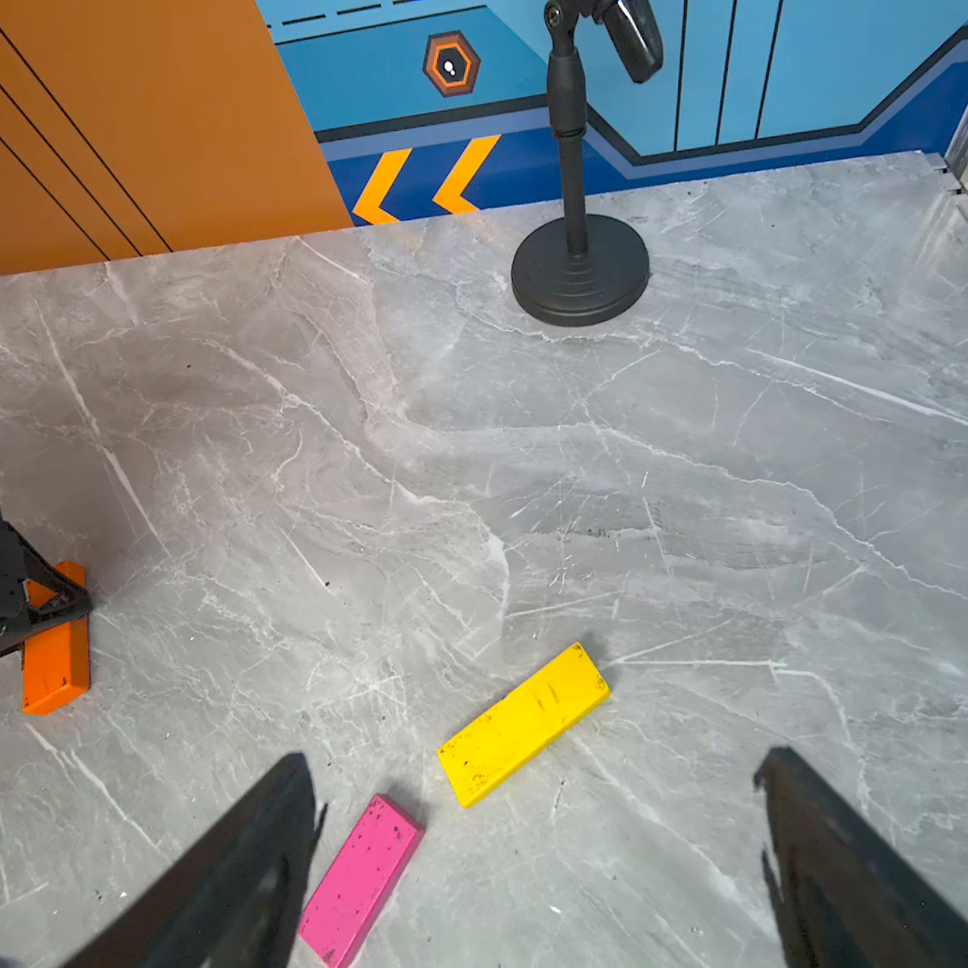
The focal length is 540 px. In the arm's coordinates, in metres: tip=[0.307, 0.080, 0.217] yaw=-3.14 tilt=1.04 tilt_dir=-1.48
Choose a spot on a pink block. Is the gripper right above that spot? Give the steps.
Pink block: at (355, 889)
Spot straight below the gripper: (603, 822)
Offset right in the image ≈ -0.116 m
Offset up in the image ≈ -0.027 m
Image right, in the arm's axes = (cos(yaw), sin(yaw)) = (cos(-3.14), sin(-3.14)) = (-1.000, -0.002)
Image up, in the arm's axes = (-sin(yaw), cos(yaw)) = (0.002, -1.000)
Move = offset right × image right + offset up × image up = -0.116 × (-1.000, -0.002) + (-0.027) × (0.002, -1.000) = (0.116, 0.027) m
Target = tip + move = (0.307, 0.080) + (0.116, 0.027) = (0.423, 0.107) m
Length of the move = √(0.116² + 0.027²) = 0.119 m
Lined up (within 0.02 m)? 0.119 ≥ 0.02, so no
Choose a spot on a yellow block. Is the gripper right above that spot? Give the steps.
Yellow block: at (565, 690)
Spot straight below the gripper: (603, 822)
Offset right in the image ≈ -0.016 m
Offset up in the image ≈ 0.054 m
Image right, in the arm's axes = (cos(yaw), sin(yaw)) = (cos(-3.14), sin(-3.14)) = (-1.000, -0.002)
Image up, in the arm's axes = (-sin(yaw), cos(yaw)) = (0.002, -1.000)
Move = offset right × image right + offset up × image up = -0.016 × (-1.000, -0.002) + 0.054 × (0.002, -1.000) = (0.016, -0.054) m
Target = tip + move = (0.307, 0.080) + (0.016, -0.054) = (0.323, 0.026) m
Length of the move = √(0.016² + (-0.054)²) = 0.056 m
Lined up (within 0.02 m)? 0.056 ≥ 0.02, so no
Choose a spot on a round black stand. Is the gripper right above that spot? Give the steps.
Round black stand: at (569, 290)
Spot straight below the gripper: (603, 822)
Offset right in the image ≈ -0.008 m
Offset up in the image ≈ 0.337 m
Image right, in the arm's axes = (cos(yaw), sin(yaw)) = (cos(-3.14), sin(-3.14)) = (-1.000, -0.002)
Image up, in the arm's axes = (-sin(yaw), cos(yaw)) = (0.002, -1.000)
Move = offset right × image right + offset up × image up = -0.008 × (-1.000, -0.002) + 0.337 × (0.002, -1.000) = (0.009, -0.337) m
Target = tip + move = (0.307, 0.080) + (0.009, -0.337) = (0.316, -0.257) m
Length of the move = √(0.009² + (-0.337)²) = 0.337 m
Lined up (within 0.02 m)? 0.337 ≥ 0.02, so no
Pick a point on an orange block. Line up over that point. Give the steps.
Orange block: at (53, 650)
Spot straight below the gripper: (603, 822)
Offset right in the image ≈ -0.333 m
Offset up in the image ≈ 0.081 m
Image right, in the arm's axes = (cos(yaw), sin(yaw)) = (cos(-3.14), sin(-3.14)) = (-1.000, -0.002)
Image up, in the arm's axes = (-sin(yaw), cos(yaw)) = (0.002, -1.000)
Move = offset right × image right + offset up × image up = -0.333 × (-1.000, -0.002) + 0.081 × (0.002, -1.000) = (0.333, -0.080) m
Target = tip + move = (0.307, 0.080) + (0.333, -0.080) = (0.640, 0.000) m
Length of the move = √(0.333² + (-0.080)²) = 0.342 m
Already lined up (within 0.02 m)? 0.342 ≥ 0.02, so no
